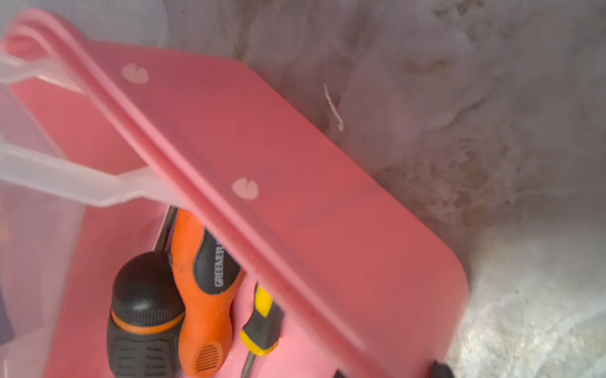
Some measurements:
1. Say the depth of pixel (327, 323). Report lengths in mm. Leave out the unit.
83
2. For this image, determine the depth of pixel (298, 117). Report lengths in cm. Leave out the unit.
15.1
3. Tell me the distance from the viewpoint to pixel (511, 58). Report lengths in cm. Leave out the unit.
10.7
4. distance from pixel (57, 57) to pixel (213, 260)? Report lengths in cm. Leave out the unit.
7.9
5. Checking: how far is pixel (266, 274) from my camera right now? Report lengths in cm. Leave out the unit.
8.9
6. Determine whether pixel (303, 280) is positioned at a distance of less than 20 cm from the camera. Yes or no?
Yes
